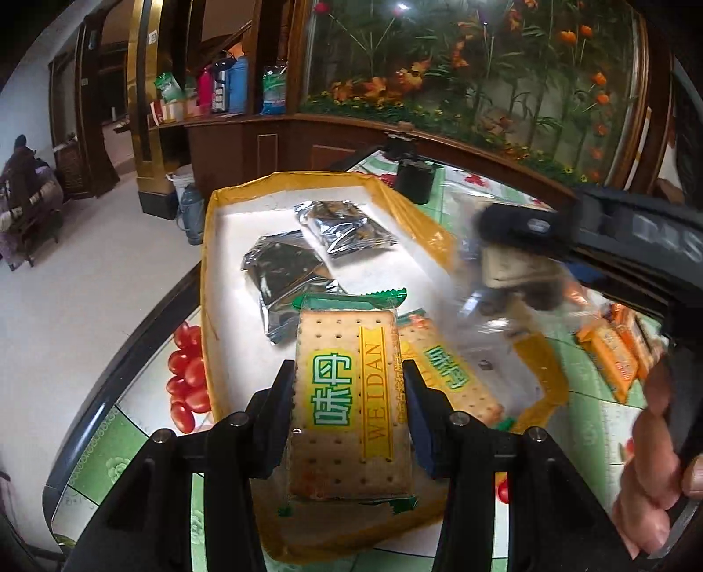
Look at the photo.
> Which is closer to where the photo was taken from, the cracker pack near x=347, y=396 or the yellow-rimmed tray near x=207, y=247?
the cracker pack
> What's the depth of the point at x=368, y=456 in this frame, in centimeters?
approx. 8.6 cm
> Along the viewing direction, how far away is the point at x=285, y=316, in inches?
approx. 6.4 in
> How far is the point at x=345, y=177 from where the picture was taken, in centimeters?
approx. 28.6 cm
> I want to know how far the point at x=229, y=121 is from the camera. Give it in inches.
approx. 41.7 in
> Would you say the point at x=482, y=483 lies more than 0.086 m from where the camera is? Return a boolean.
false
